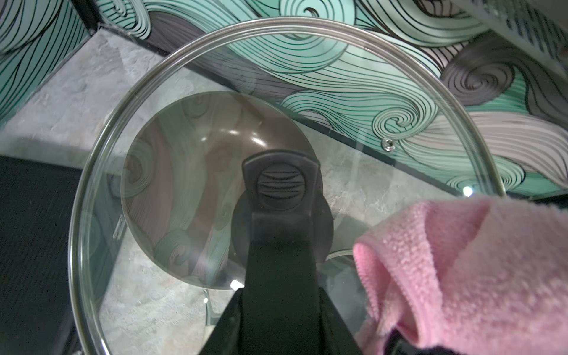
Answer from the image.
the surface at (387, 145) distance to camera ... 55.5 centimeters
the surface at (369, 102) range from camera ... 46.4 centimeters
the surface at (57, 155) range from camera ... 34.1 centimeters
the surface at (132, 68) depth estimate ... 43.2 centimeters
